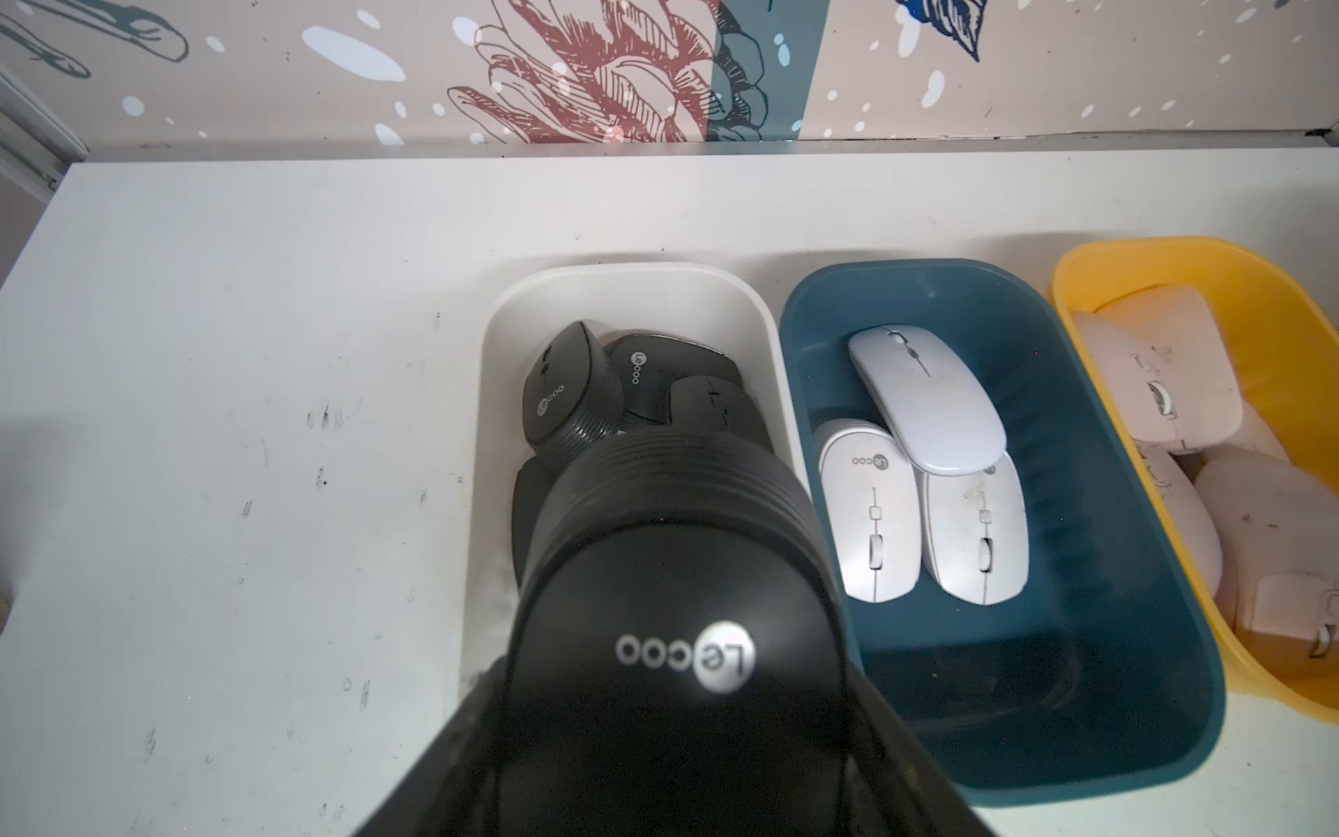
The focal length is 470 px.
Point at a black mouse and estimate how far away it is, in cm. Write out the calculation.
Location: (713, 405)
Edges: (668, 394), (763, 420)
Apparent span = sqrt((763 - 668)^2 + (420 - 394)^2) = 98 px
Real span: about 5.3 cm
Depth = focal length * real span / apparent span = 470 * 5.3 / 98 = 25.4 cm
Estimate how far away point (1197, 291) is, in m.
0.305
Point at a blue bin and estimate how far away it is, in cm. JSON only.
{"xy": [1057, 692], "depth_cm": 24.8}
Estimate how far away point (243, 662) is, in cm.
24.2
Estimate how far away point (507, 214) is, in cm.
36.8
